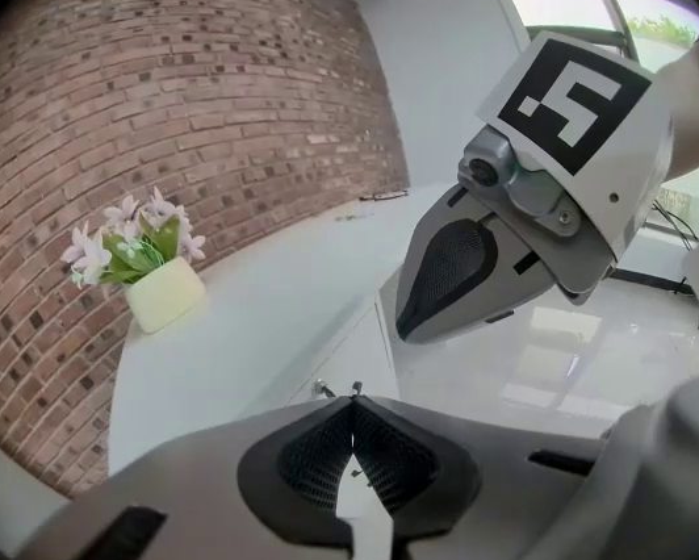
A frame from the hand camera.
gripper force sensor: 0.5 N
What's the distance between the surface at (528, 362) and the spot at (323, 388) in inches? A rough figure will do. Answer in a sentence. The direct distance between the surface at (528, 362) and the spot at (323, 388) works out to 42 inches.
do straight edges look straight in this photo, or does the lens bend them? the lens bends them, with a strong wide-angle curve.
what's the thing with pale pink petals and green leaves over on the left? it's a small bunch of flowers in a pale yellow pot.
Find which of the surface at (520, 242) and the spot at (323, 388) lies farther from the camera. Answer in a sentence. For the surface at (520, 242) versus the spot at (323, 388), the deeper object is the spot at (323, 388).
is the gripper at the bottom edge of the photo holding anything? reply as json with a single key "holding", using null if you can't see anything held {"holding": null}
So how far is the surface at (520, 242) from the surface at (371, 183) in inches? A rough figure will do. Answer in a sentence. The distance of the surface at (520, 242) from the surface at (371, 183) is about 53 inches.
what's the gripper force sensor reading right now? 0.5 N
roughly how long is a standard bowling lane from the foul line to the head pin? it's 60 feet, or about 18.3 metres.
